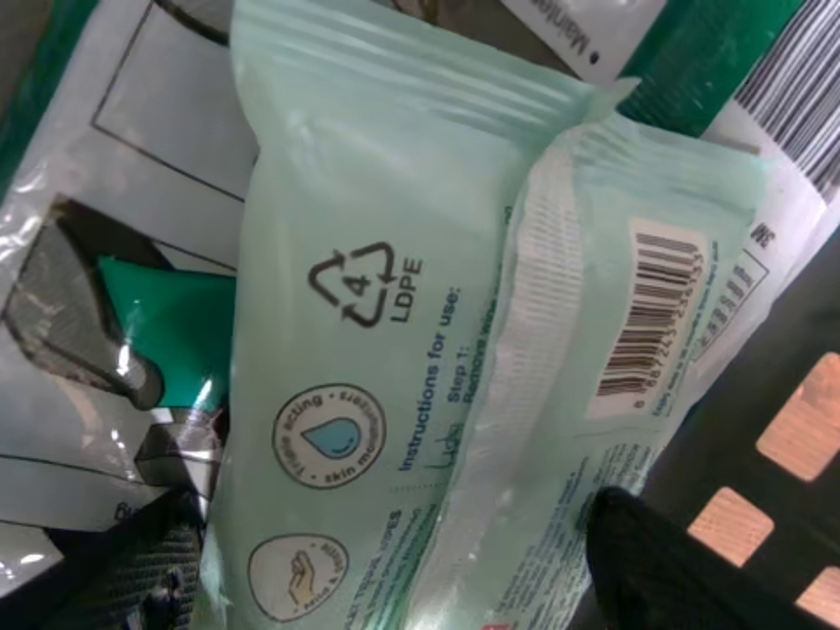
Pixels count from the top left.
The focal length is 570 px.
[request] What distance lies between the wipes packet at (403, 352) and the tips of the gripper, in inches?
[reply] 1.5 in
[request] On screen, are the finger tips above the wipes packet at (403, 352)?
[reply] no
